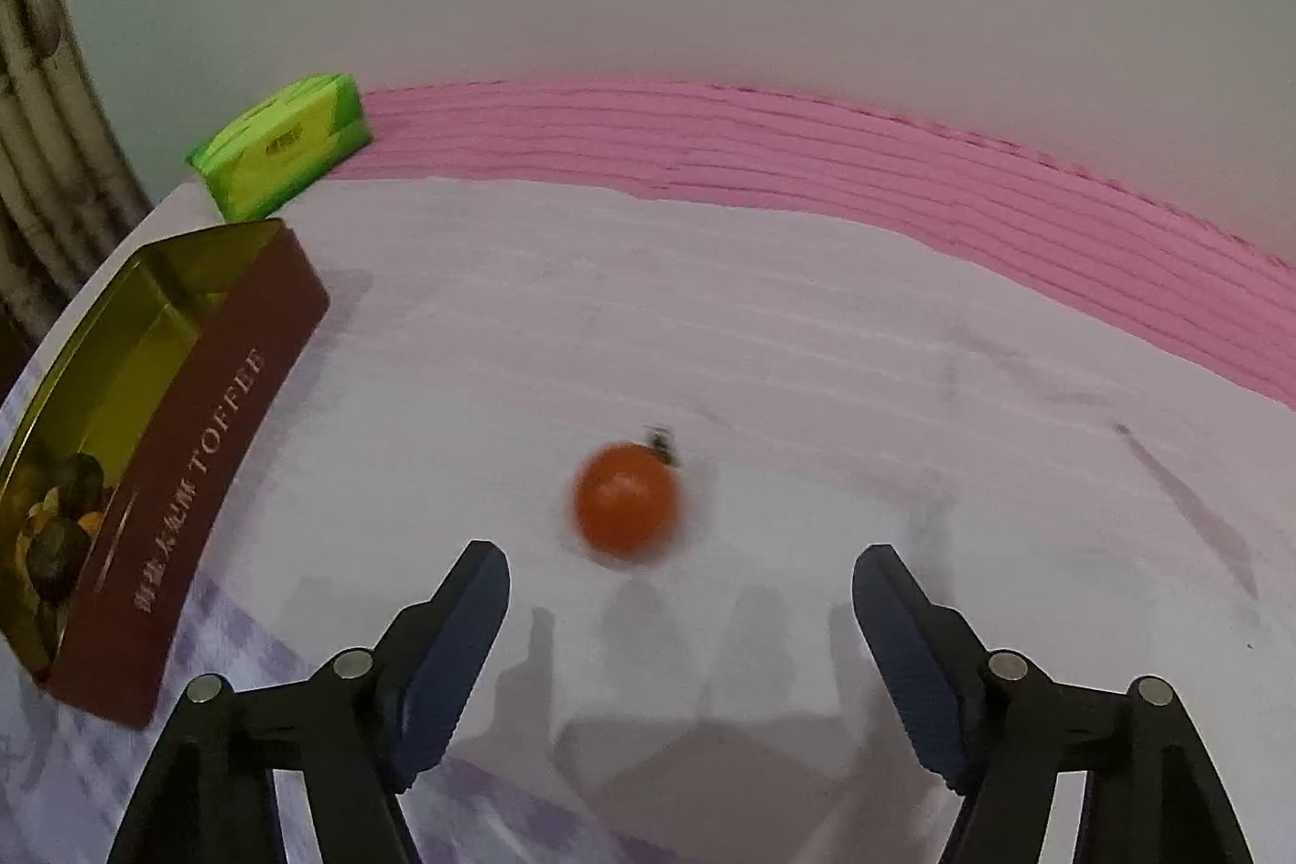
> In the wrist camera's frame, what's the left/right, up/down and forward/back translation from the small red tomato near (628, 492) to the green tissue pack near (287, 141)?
Left 10.3 in, up 8.1 in and forward 5.9 in
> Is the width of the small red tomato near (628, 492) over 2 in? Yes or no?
No
